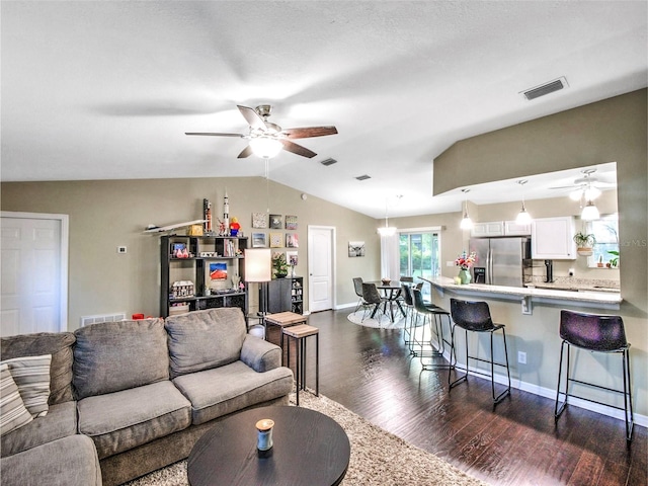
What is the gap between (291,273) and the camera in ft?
21.2

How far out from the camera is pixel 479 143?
3.69 m

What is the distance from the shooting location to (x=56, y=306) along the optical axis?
4.16 metres

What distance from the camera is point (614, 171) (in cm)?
342

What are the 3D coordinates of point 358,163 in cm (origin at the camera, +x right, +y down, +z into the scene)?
(56, -128, 488)

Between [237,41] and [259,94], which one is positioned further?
[259,94]

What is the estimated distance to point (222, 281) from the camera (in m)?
5.53

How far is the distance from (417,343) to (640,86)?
3.78m

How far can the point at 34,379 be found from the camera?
1939mm

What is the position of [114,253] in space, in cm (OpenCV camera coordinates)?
(-314, 16, 456)

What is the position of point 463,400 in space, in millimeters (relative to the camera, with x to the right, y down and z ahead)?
(1365, 1544, 2980)

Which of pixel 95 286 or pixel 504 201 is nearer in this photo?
pixel 95 286

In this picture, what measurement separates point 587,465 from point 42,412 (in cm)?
361

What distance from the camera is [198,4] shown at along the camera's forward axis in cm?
146

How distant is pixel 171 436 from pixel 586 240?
628 cm

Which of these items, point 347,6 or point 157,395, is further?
point 157,395

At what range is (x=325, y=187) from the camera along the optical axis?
6461mm

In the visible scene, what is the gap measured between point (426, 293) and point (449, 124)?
573 centimetres

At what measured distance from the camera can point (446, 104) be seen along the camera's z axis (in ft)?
9.57

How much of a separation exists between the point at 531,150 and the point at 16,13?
13.3 feet

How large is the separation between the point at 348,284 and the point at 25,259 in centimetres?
608

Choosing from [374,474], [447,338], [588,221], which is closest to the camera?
[374,474]

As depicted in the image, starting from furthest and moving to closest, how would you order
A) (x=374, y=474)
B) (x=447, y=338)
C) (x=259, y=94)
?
(x=447, y=338), (x=259, y=94), (x=374, y=474)
